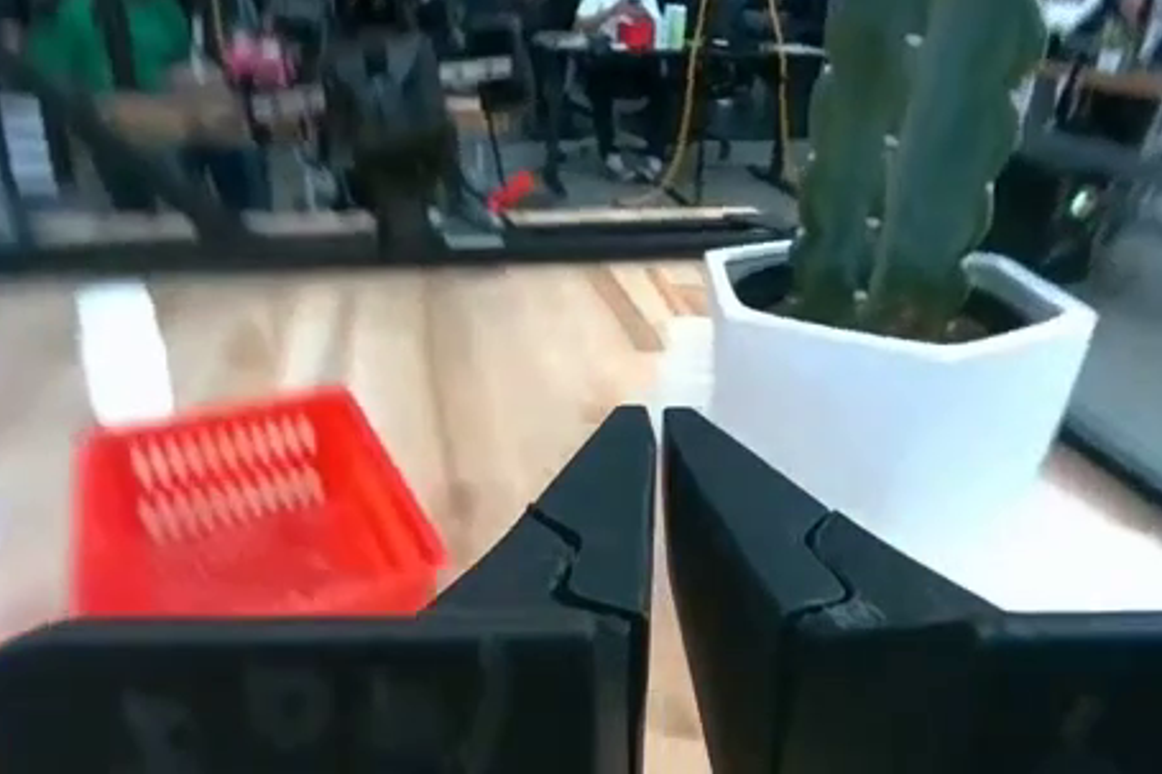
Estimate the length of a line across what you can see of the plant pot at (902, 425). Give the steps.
Real size ≈ 14.0 cm
Edges: (709, 260), (1044, 456)
Apparent size = √((1044 − 709)² + (456 − 260)²) = 388 px
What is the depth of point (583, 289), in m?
0.71
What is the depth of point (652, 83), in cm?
410.3
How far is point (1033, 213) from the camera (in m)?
3.66
